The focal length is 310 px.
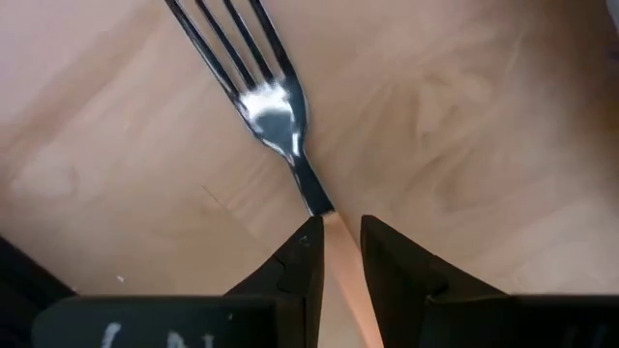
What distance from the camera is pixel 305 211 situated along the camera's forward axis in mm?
133

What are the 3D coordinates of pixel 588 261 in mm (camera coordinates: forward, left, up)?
(149, -133, -41)

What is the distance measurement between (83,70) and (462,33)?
0.137 m

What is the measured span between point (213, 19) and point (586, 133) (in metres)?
0.153

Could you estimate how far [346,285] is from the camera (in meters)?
0.145

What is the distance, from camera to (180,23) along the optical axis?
0.353 feet

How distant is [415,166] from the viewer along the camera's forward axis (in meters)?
0.129

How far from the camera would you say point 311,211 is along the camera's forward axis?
0.131 m

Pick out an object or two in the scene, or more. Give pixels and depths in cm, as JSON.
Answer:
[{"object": "table", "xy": [503, 116], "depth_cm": 12.3}, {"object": "fork", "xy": [274, 106], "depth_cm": 11.7}]

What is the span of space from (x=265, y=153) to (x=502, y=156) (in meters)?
0.098

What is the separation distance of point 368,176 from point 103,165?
4.17 inches

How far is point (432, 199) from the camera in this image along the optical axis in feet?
0.440

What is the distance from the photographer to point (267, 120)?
11.8 cm

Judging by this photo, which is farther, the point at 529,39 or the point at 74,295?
the point at 74,295

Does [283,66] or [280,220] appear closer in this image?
[283,66]

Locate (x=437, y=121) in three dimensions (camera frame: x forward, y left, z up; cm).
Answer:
(12.3, -5.0, 2.2)

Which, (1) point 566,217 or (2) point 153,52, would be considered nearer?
(2) point 153,52

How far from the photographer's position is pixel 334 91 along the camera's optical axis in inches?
4.62
